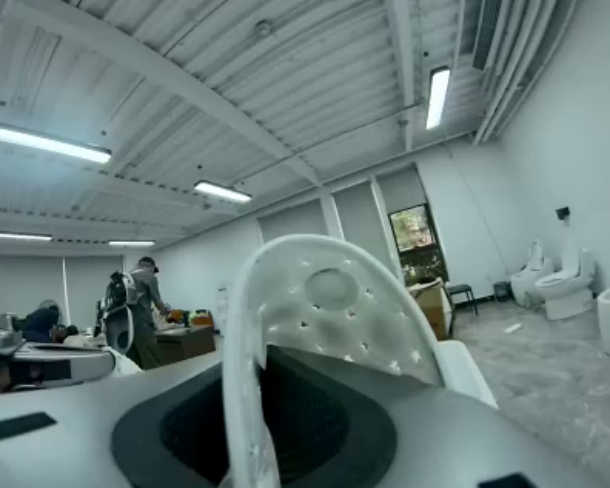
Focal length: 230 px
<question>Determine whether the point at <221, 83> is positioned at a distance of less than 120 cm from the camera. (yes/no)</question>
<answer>no</answer>
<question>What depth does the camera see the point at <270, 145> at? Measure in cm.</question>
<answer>275.2 cm</answer>
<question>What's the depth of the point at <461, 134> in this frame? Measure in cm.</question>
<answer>338.8 cm</answer>
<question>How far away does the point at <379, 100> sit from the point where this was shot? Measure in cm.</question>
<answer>258.6 cm</answer>
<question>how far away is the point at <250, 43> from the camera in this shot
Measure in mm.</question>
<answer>1428 mm</answer>
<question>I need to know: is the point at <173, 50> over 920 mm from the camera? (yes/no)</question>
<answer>yes</answer>
